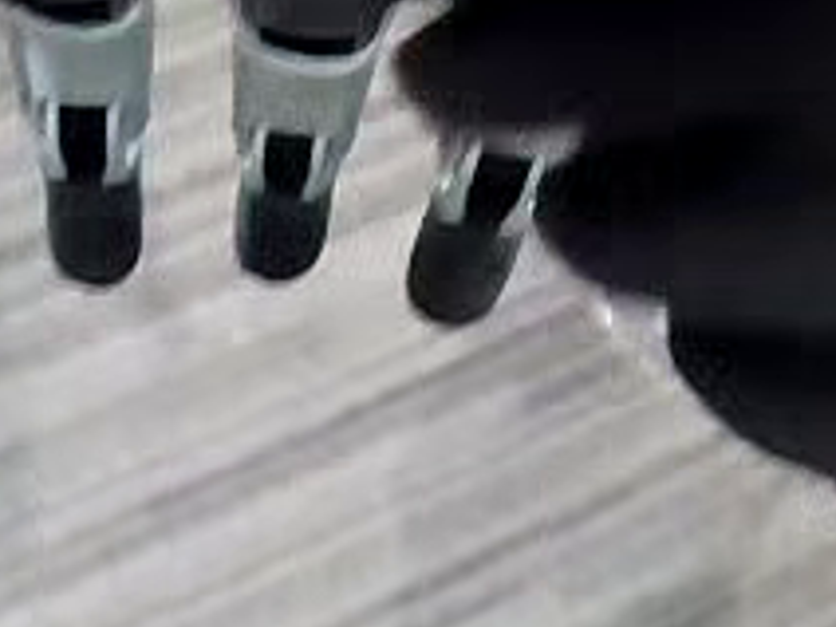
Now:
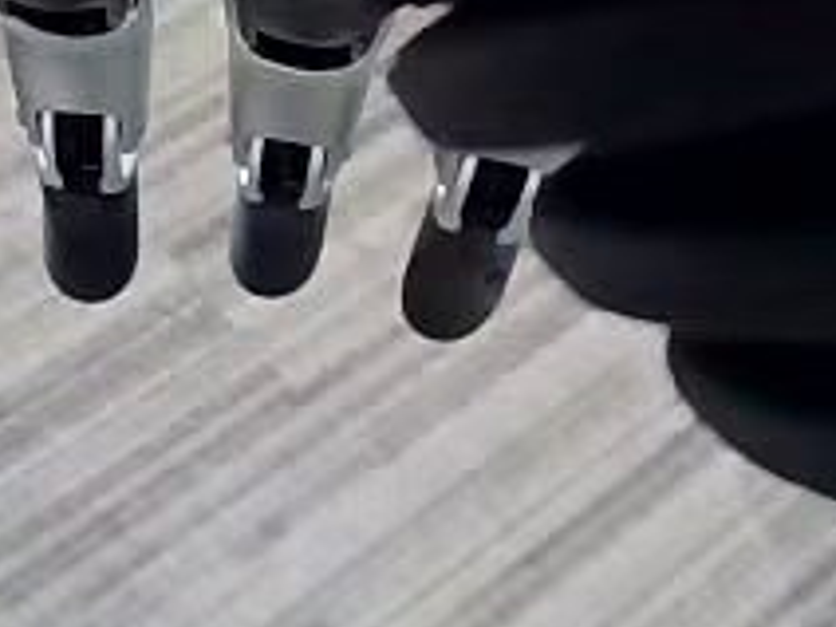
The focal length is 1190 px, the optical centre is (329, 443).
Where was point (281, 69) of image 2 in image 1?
on the gripper
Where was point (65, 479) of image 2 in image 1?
out of view
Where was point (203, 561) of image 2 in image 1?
out of view
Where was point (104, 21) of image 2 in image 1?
on the gripper
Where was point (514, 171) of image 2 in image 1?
on the gripper
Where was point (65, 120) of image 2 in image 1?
on the gripper
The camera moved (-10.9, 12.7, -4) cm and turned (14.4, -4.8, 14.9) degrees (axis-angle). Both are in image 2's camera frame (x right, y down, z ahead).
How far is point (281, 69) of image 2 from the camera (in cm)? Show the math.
Match in image 1: it moves with the camera, so can't triangulate
Estimated depth ≈ 15.3 cm
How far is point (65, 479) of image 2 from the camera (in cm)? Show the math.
Match in image 1: out of view, so can't triangulate
Estimated depth ≈ 58.7 cm
